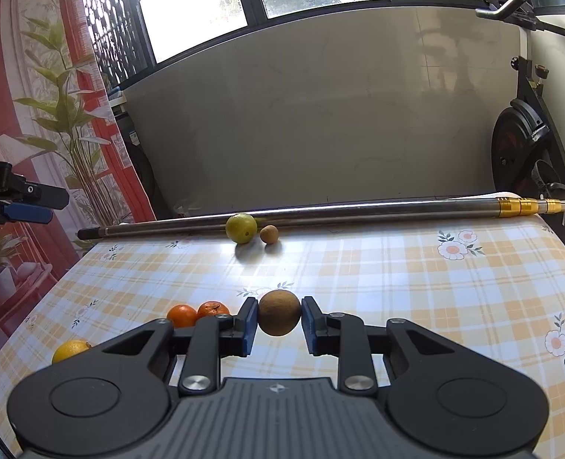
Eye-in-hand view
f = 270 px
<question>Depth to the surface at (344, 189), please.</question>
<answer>56.7 inches, roughly.</answer>
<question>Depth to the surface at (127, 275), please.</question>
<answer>16.8 inches, roughly.</answer>
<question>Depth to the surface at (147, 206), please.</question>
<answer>41.7 inches, roughly.</answer>
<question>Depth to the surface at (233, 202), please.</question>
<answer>66.0 inches, roughly.</answer>
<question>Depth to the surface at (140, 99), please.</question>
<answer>56.4 inches, roughly.</answer>
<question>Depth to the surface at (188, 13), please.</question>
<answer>47.3 inches, roughly.</answer>
